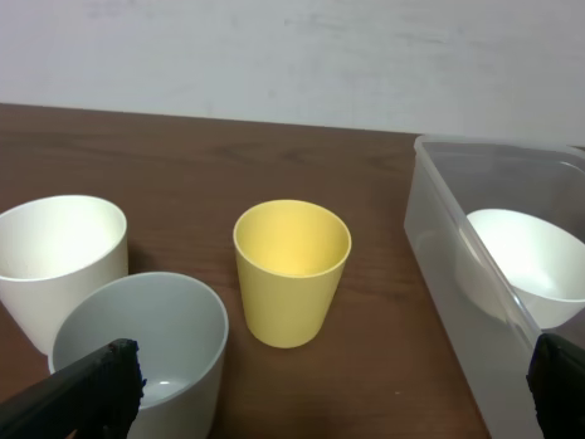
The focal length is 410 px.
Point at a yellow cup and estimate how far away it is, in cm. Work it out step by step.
Location: (292, 238)
Opposite edges: (292, 200), (292, 346)
Size in pixels = 346 - 200 = 146 px
Physical size ≈ 10.2 cm
Depth = focal length * physical size / size in pixels = 410 * 10.2 / 146 = 28.6 cm
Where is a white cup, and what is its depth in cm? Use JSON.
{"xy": [49, 248], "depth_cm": 26.6}
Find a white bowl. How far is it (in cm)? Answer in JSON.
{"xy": [555, 271], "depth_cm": 36.0}
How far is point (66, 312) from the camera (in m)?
0.228
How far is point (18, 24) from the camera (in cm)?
49.6
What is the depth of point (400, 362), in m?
0.295
